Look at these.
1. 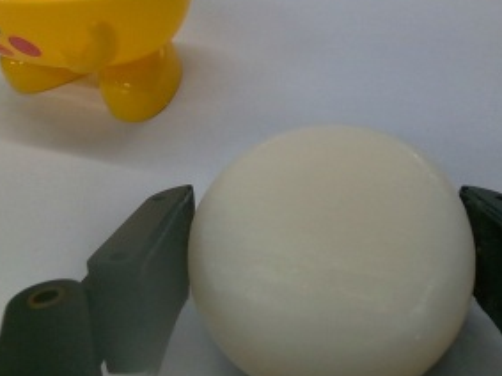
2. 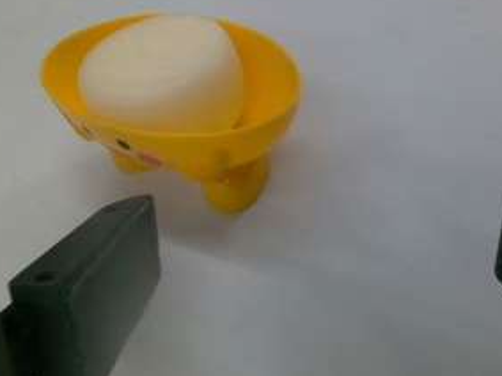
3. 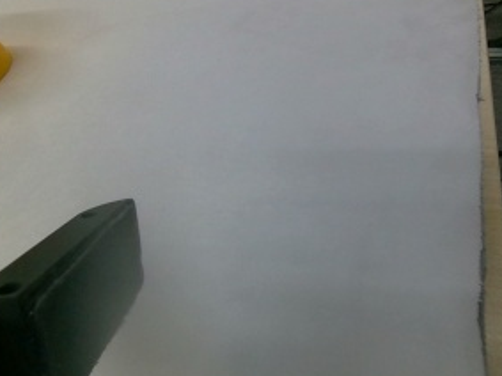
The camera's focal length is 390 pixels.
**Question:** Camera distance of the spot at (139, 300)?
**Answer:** 139 mm.

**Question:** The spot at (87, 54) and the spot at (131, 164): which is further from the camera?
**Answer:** The spot at (87, 54).

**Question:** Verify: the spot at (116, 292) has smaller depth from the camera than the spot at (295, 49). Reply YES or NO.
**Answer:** YES.

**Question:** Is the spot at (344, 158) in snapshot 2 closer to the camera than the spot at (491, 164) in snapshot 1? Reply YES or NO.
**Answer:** NO.

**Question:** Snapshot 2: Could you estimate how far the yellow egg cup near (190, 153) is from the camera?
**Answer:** 141 mm.

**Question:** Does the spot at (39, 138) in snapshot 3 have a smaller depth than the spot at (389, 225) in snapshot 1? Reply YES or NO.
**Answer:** NO.

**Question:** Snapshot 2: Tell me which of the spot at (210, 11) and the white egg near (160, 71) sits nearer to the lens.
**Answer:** The white egg near (160, 71).

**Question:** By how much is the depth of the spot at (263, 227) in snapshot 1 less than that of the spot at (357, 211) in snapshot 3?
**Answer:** 62 mm.

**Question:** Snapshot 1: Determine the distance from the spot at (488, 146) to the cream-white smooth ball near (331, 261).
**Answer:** 100 mm.

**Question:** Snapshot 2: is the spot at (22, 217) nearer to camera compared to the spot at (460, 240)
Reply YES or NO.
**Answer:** NO.

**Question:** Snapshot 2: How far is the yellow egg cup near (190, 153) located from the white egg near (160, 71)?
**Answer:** 38 mm.

